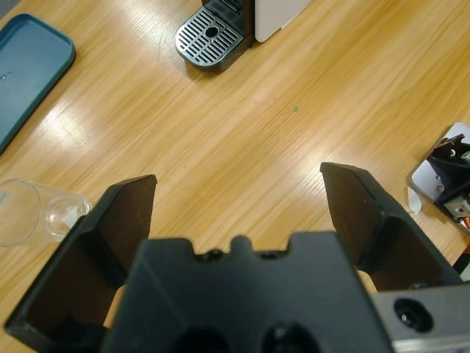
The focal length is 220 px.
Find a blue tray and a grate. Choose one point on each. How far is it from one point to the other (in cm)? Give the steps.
Blue tray: pixel (37, 54), depth ≈ 34.6 cm
Grate: pixel (204, 40), depth ≈ 30.3 cm
Difference across the image ≈ 28.5 cm
Depth difference = 34.6 − 30.3 = 4.3 cm
Total distance = √(difference across the image² + depth difference²) = √(28.5² + 4.3²) = 28.8 cm
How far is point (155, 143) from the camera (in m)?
0.31
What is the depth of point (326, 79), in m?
0.31
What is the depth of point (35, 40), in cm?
35.1
